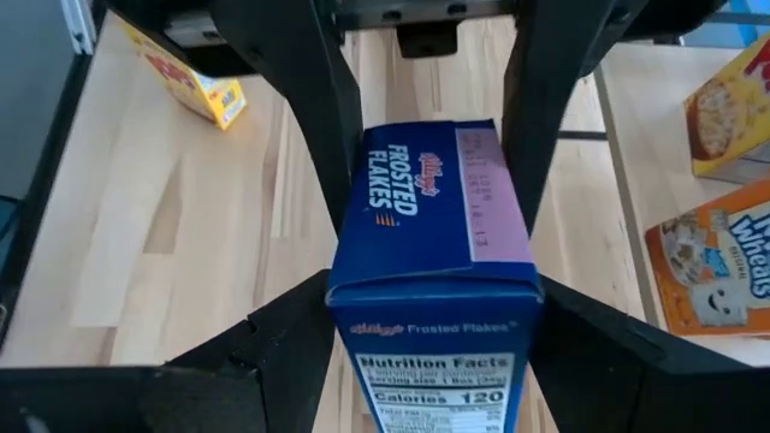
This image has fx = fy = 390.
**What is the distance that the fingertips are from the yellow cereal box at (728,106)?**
28.9 cm

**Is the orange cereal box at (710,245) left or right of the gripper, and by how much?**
Right by 17.3 cm

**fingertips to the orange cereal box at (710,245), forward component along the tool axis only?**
10.8 cm

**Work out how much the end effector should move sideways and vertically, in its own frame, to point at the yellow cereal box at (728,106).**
Right by 22.2 cm, then up by 3.3 cm

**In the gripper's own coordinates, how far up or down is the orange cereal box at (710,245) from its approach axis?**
Down by 3.9 cm

